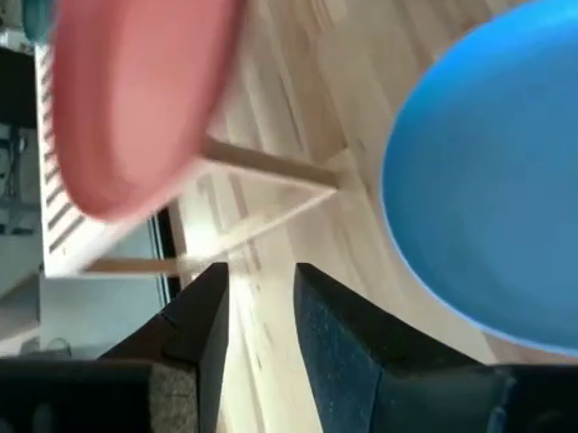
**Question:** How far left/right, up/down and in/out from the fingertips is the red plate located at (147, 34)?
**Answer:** 5.7 centimetres left, 7.1 centimetres up and 15.1 centimetres forward from the fingertips.

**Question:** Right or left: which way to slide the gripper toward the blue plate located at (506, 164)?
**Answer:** Confirmed: right.

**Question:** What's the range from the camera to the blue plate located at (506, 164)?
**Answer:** It's 25.8 centimetres away.

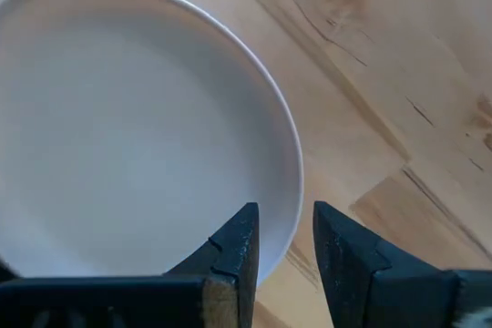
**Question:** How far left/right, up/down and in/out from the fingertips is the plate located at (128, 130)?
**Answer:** 8.3 centimetres left, 1.6 centimetres up and 6.3 centimetres forward from the fingertips.

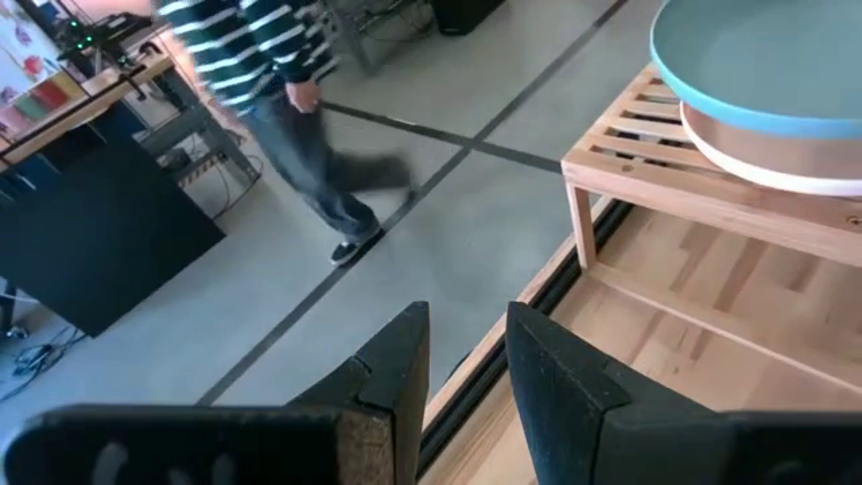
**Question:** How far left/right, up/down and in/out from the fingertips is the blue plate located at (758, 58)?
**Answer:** 20.5 centimetres right, 7.5 centimetres up and 21.7 centimetres forward from the fingertips.

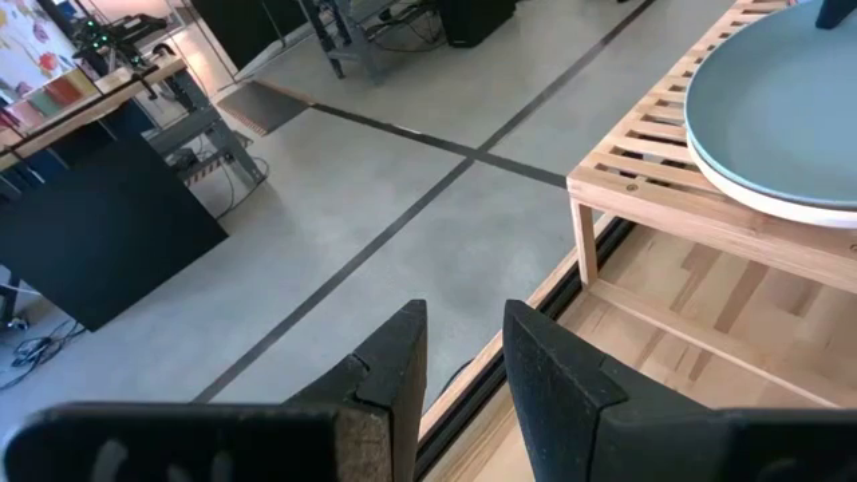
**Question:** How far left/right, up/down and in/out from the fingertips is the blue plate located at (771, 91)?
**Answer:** 25.5 centimetres right, 5.4 centimetres up and 26.0 centimetres forward from the fingertips.

